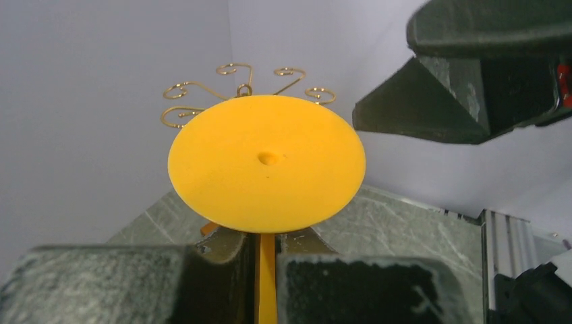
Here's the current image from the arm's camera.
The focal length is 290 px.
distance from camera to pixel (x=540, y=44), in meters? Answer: Close to 0.081 meters.
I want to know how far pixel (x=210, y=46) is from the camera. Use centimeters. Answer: About 72.4 centimeters from the camera.
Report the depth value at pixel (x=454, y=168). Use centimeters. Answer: Its depth is about 67.5 centimeters.
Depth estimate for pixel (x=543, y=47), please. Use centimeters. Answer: It's 8.2 centimeters away.
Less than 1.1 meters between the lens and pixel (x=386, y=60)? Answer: Yep
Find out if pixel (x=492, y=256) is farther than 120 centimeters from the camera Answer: Nope
